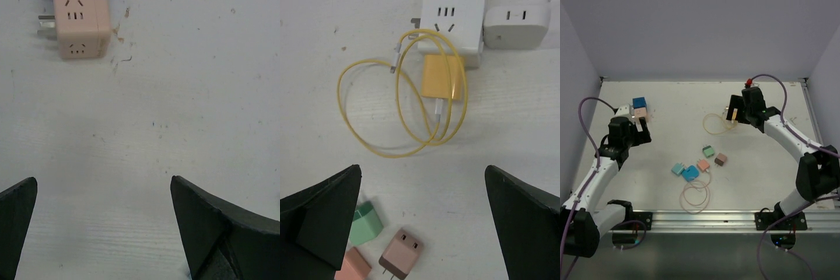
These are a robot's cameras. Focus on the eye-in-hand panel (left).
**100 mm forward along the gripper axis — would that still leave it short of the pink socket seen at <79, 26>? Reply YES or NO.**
YES

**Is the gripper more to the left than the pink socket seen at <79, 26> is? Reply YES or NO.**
NO

